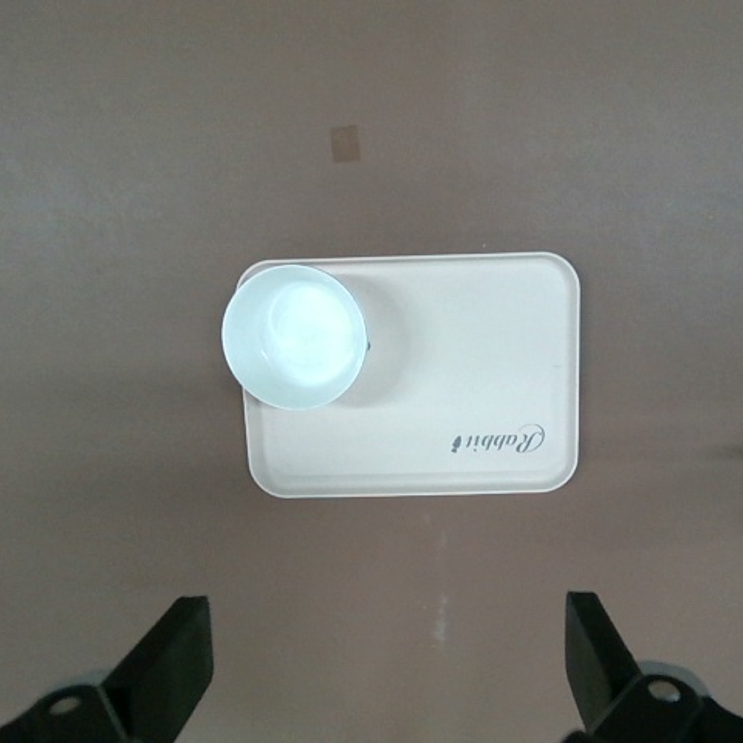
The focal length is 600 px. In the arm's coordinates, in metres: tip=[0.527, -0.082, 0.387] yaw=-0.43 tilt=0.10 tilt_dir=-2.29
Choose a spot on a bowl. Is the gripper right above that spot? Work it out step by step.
Bowl: pixel (293, 333)
Where the gripper would land: (430, 368)
Offset right in the image: about -0.121 m
Offset up in the image: about 0.035 m
Image right, in the arm's axes = (cos(yaw), sin(yaw)) = (cos(-0.43), sin(-0.43)) = (0.909, -0.417)
Image up, in the arm's axes = (-sin(yaw), cos(yaw)) = (0.417, 0.909)
Move = offset right * image right + offset up * image up = -0.121 * (0.909, -0.417) + 0.035 * (0.417, 0.909) = (-0.095, 0.082) m
Target = tip + move = (0.527, -0.082) + (-0.095, 0.082) = (0.432, 0.000) m
Length of the move = sqrt((-0.095)^2 + 0.082^2) = 0.125 m
Lined up (within 0.02 m)? 0.125 >= 0.02, so no
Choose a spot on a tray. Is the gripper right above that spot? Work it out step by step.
Tray: pixel (454, 387)
Where the gripper would land: (430, 368)
Offset right in the image: about 0.022 m
Offset up in the image: about -0.019 m
Image right, in the arm's axes = (cos(yaw), sin(yaw)) = (cos(-0.43), sin(-0.43)) = (0.909, -0.417)
Image up, in the arm's axes = (-sin(yaw), cos(yaw)) = (0.417, 0.909)
Move = offset right * image right + offset up * image up = 0.022 * (0.909, -0.417) + (-0.019) * (0.417, 0.909) = (0.012, -0.026) m
Target = tip + move = (0.527, -0.082) + (0.012, -0.026) = (0.539, -0.108) m
Length of the move = sqrt(0.012^2 + (-0.026)^2) = 0.029 m
Lined up (within 0.02 m)? 0.029 >= 0.02, so no
